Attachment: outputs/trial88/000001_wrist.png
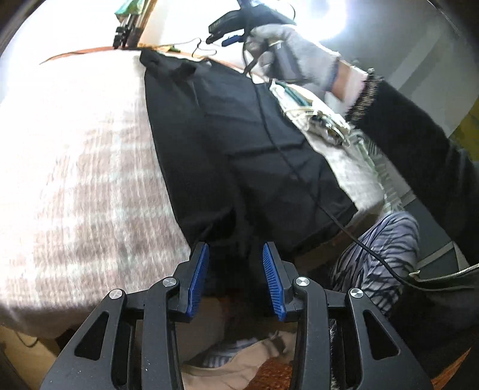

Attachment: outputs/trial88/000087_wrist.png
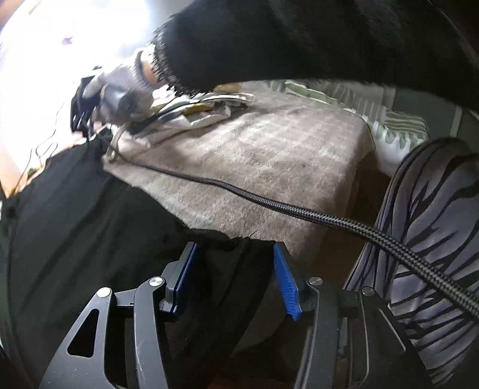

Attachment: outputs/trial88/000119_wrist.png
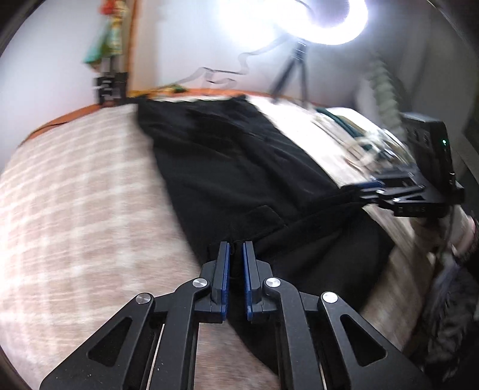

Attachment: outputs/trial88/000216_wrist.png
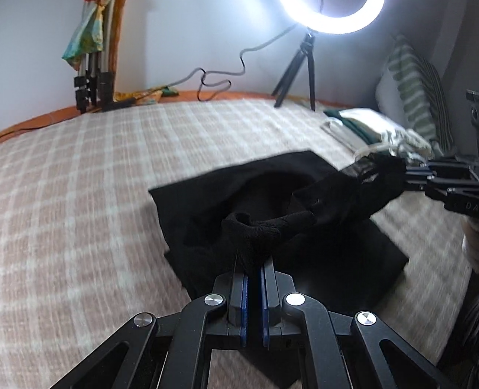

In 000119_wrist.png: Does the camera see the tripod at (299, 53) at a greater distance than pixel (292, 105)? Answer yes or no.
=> no
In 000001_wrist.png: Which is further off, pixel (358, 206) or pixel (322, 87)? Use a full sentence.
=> Between pixel (358, 206) and pixel (322, 87), the more distant from the lens is pixel (358, 206).
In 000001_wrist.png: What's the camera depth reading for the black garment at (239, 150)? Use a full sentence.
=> The distance from the camera to the black garment at (239, 150) is 24.0 centimetres.
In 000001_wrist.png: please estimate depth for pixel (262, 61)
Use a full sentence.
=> As far as I can tell, pixel (262, 61) is 22.4 centimetres from the camera.
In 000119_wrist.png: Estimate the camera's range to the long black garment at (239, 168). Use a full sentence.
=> The z-distance from the camera to the long black garment at (239, 168) is 20.3 centimetres.
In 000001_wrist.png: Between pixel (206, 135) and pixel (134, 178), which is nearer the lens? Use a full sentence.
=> From the camera's viewpoint, the closer of pixel (134, 178) and pixel (206, 135) is pixel (134, 178).
